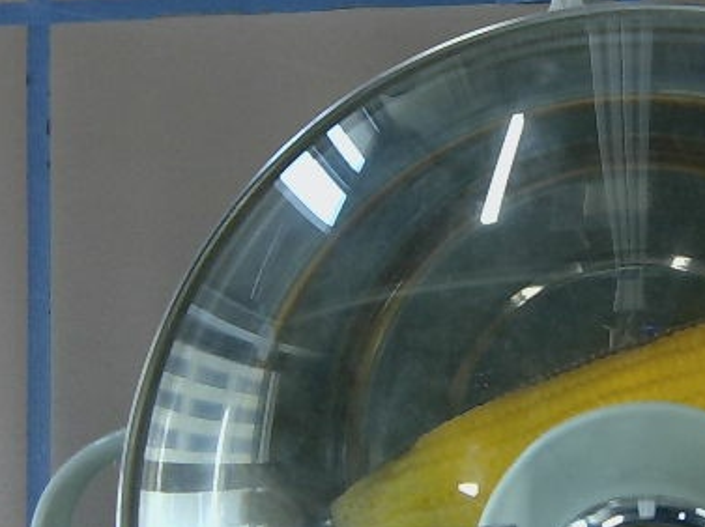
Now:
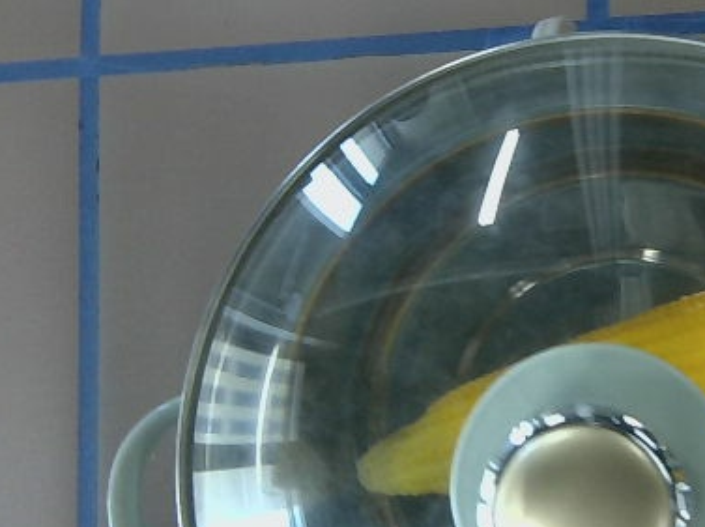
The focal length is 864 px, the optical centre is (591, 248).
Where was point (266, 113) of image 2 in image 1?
[243, 71]
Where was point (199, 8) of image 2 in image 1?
out of view
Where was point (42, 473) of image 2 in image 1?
out of view
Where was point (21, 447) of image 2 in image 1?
out of view
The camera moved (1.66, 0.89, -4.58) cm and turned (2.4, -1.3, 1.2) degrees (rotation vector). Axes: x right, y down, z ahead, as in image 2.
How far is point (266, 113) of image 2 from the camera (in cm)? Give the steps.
Same point in image 1: (243, 71)
Lens distortion: small
Corrected for the turn = (243, 71) rotated by (-2.4, 1.3, -1.2) degrees = (265, 117)
Parallax in y = 117 - 113 = 4 px, too small to triangulate
Depth by eye ≈ 39.4 cm
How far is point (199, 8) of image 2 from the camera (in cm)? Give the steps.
Same point in image 1: out of view, so can't triangulate
Depth by eye ≈ 40.2 cm
